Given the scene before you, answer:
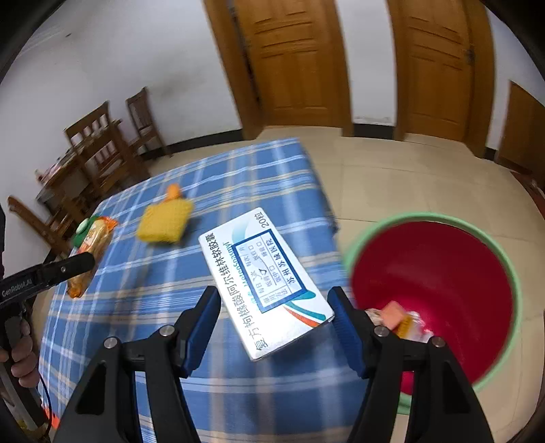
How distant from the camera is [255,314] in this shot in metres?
0.104

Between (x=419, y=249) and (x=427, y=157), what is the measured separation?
56.77 inches

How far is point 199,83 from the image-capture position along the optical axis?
1432mm

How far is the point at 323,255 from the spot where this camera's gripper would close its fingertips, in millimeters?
81

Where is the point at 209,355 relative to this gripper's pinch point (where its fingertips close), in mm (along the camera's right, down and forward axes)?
(-55, 64, 21)

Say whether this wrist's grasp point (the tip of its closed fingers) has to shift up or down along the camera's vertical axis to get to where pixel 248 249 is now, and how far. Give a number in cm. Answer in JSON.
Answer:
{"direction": "up", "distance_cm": 2.9}

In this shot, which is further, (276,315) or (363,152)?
(363,152)

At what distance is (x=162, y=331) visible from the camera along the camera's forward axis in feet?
0.234

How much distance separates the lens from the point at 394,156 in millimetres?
1228

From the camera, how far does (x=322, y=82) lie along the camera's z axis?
1.391 m

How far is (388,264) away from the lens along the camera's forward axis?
28.9 cm

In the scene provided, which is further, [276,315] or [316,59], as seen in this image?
[316,59]

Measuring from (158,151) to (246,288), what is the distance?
268.3cm

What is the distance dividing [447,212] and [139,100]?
9.270ft

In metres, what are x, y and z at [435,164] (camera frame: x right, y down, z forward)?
(1.170, -0.520, 1.104)

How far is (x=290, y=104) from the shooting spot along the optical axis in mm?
1699

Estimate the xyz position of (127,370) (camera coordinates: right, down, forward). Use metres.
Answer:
(-0.059, 0.054, 0.056)

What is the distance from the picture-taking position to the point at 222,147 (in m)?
1.855

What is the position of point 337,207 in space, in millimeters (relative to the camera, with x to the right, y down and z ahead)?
(329, -149, 1025)

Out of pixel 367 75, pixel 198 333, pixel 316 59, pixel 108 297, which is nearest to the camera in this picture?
pixel 198 333

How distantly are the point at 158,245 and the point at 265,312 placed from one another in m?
0.220

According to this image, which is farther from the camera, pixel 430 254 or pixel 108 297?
pixel 430 254

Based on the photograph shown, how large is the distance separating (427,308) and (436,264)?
120 mm

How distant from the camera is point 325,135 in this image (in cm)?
158.7

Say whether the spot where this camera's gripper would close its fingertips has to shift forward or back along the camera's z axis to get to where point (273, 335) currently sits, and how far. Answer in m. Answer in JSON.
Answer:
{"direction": "back", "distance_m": 0.032}

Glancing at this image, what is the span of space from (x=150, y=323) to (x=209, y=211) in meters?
0.165

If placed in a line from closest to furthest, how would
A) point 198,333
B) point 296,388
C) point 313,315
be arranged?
point 198,333 < point 313,315 < point 296,388
